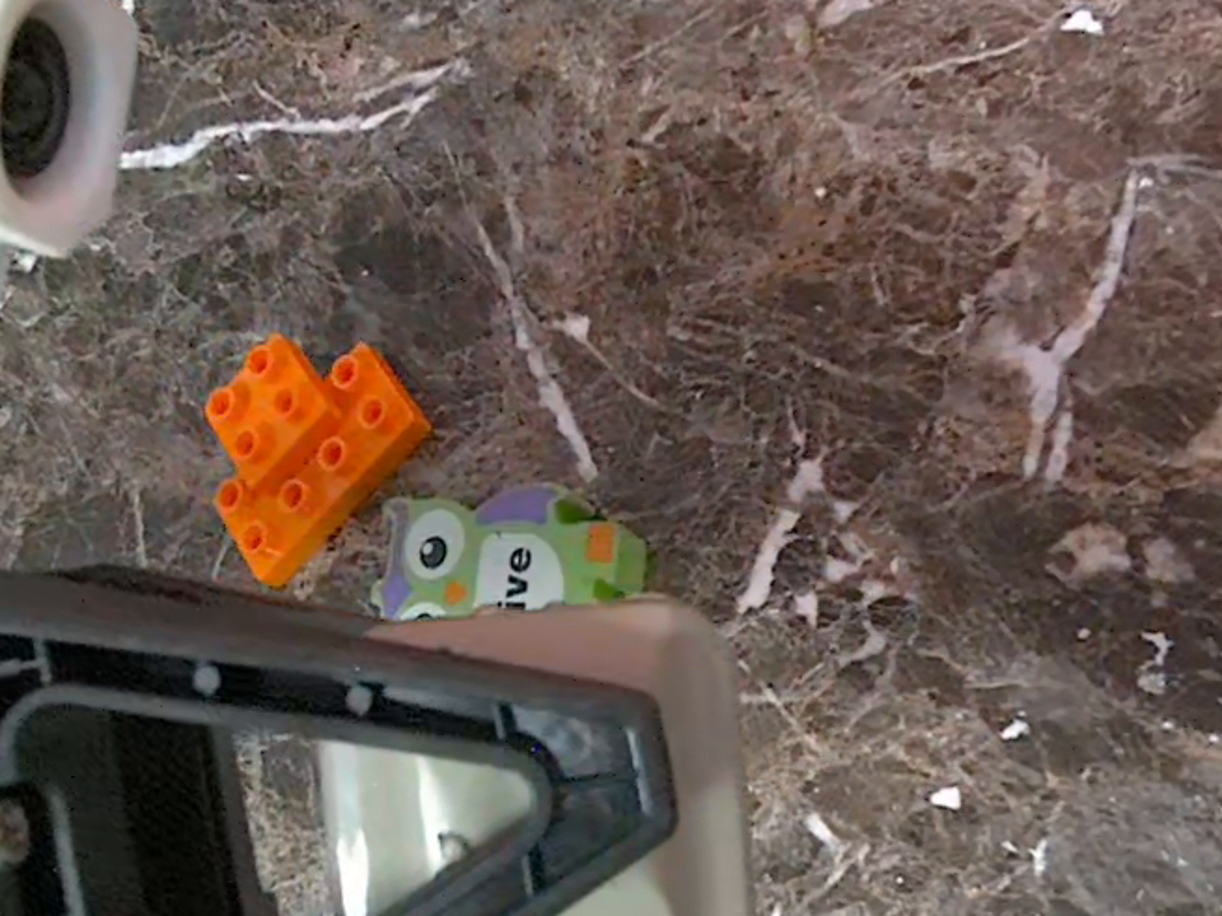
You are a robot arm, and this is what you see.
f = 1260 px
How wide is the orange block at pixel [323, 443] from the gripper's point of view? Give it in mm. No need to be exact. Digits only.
62
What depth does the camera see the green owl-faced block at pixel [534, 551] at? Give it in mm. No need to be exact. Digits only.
310
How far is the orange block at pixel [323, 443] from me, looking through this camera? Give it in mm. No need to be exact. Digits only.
351
